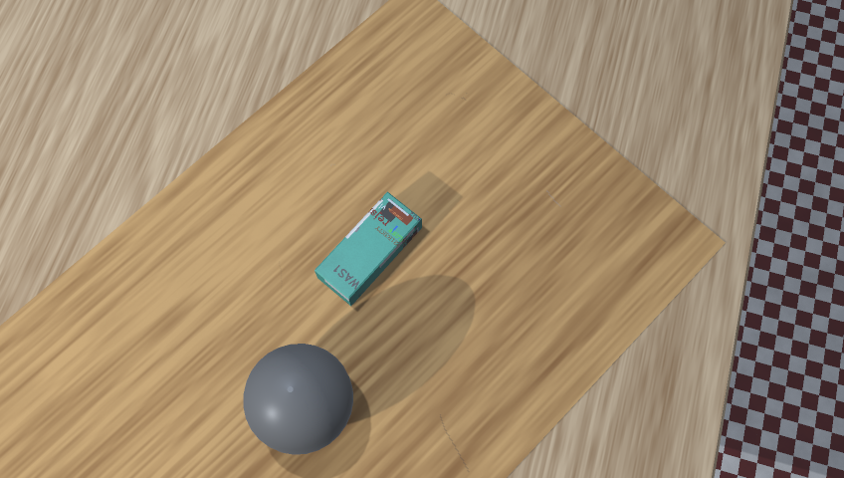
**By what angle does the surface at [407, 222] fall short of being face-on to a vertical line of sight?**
roughly 1 deg

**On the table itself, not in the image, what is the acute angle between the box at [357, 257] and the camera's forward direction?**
roughly 41 deg

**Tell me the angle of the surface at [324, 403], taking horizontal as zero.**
roughly 38 deg

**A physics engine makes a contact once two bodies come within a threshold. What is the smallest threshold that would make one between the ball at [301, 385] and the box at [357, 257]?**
roughly 3.4 centimetres

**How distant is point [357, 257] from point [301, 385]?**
roughly 9.1 centimetres

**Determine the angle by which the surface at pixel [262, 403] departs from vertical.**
roughly 56 deg

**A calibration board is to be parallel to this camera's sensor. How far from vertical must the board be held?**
roughly 71 deg

